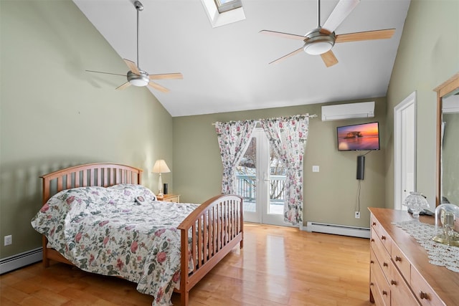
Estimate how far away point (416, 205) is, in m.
1.732
